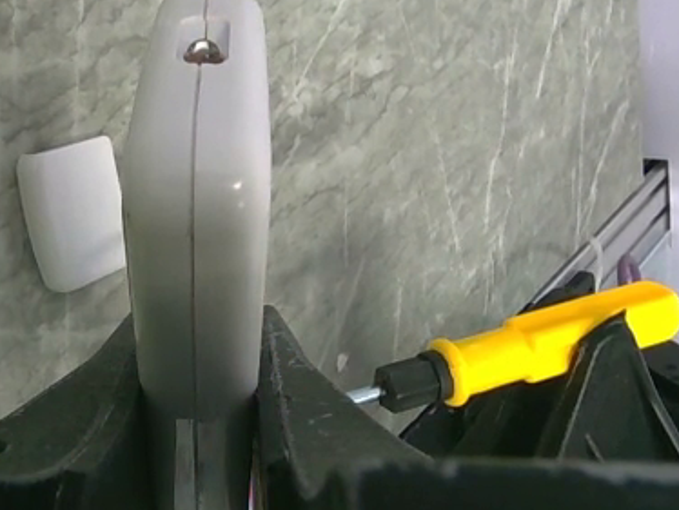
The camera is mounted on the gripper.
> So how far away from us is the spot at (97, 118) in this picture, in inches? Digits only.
9.5
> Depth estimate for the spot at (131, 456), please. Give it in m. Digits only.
0.094
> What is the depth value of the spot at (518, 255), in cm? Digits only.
51.0
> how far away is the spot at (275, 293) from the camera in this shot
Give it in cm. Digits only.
32.6
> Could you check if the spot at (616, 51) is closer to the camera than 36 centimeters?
No
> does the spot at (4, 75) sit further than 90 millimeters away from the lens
Yes
